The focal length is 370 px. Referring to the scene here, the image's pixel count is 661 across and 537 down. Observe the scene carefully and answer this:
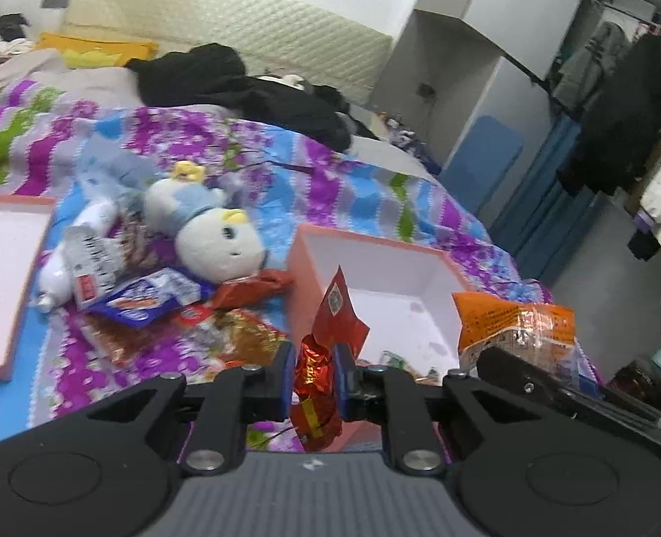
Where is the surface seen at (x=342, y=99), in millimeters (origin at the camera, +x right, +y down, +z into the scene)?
(65, -842, 1699)

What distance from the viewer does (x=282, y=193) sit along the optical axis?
0.799 meters

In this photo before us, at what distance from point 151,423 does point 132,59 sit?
1217mm

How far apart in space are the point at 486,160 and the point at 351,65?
3.085 feet

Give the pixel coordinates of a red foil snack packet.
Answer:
(335, 320)

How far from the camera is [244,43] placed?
165.6 cm

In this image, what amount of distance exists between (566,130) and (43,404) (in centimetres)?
281.0

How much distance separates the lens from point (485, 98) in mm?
1805

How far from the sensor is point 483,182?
71.61 inches

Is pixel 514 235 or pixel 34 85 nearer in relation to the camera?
pixel 34 85

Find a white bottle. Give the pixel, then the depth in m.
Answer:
(65, 262), 0.397 m

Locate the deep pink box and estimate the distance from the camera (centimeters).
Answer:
[303,271], 52.7 centimeters

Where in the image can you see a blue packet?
[143, 300]

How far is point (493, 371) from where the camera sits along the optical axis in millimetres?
171

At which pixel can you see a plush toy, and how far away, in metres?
[213,241], 0.502 metres

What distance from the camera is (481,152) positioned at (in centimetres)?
183.8

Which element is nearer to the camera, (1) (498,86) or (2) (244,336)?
(2) (244,336)

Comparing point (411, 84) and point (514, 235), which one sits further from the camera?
point (514, 235)

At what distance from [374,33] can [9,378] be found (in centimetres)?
222.7

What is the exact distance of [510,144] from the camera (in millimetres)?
1680

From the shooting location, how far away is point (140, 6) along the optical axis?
1316mm

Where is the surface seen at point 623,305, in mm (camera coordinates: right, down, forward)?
(1843, 234, 1746)
